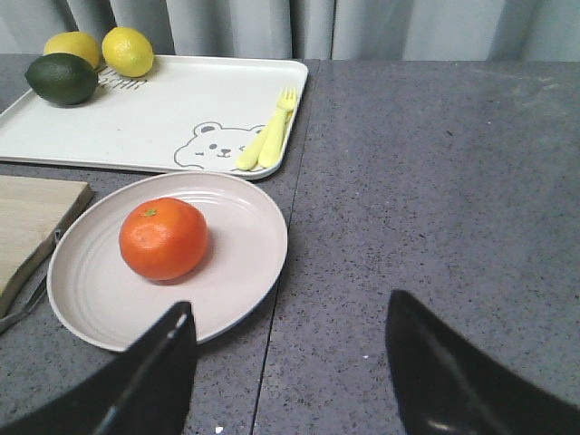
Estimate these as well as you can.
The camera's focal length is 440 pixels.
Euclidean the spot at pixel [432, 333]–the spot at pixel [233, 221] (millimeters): 342
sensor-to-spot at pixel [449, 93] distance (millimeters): 578
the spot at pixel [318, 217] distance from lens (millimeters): 425
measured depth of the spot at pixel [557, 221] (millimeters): 398
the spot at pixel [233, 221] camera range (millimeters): 423
